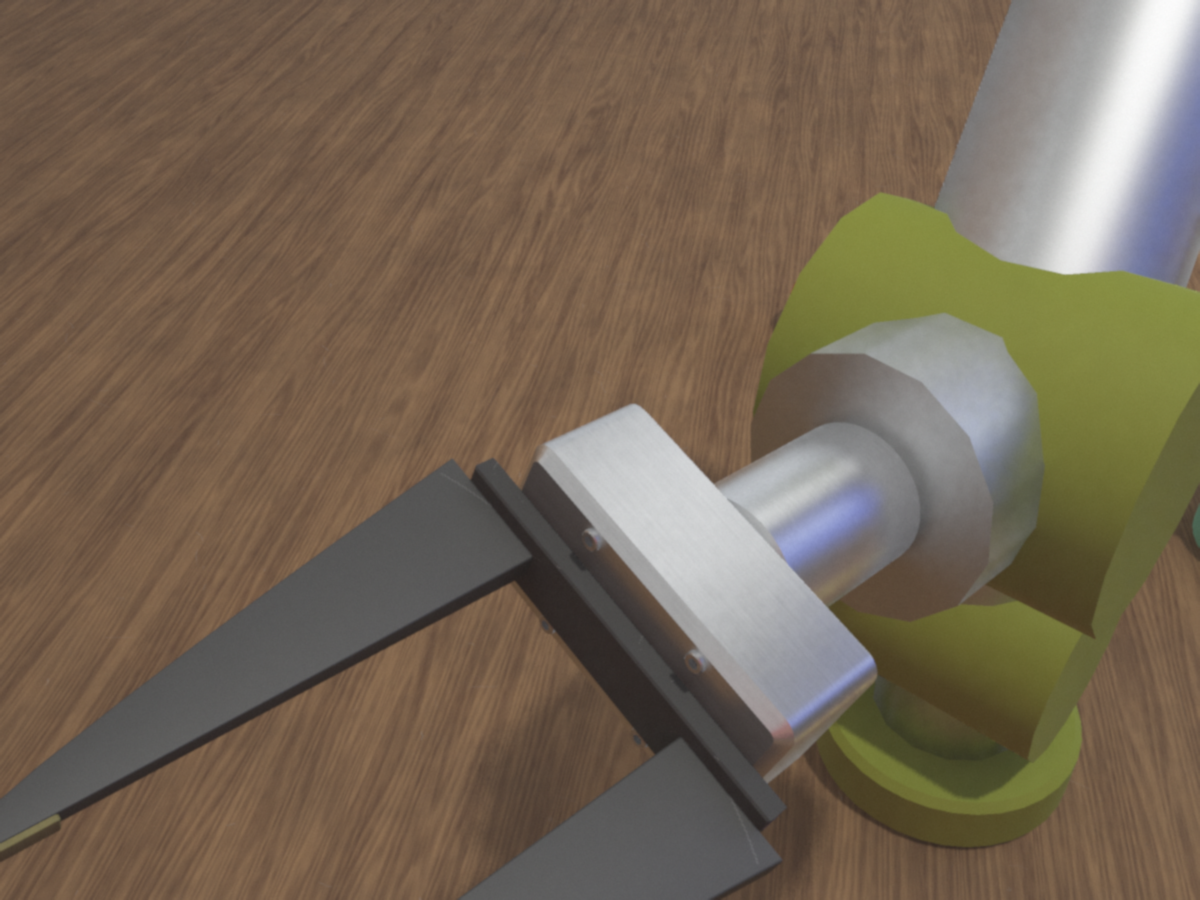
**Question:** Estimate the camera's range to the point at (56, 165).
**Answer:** 120.7 cm.

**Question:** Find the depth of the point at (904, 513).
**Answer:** Roughly 28.6 cm.

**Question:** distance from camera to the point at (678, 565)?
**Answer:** Around 24.1 cm.

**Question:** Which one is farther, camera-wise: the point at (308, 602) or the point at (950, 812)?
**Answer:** The point at (950, 812), I'd say.

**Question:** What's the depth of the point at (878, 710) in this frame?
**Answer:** Maybe 59.0 cm.

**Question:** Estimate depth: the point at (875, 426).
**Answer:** It's 29.6 cm away.

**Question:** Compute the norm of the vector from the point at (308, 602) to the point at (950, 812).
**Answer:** Estimated: 41.2 cm.

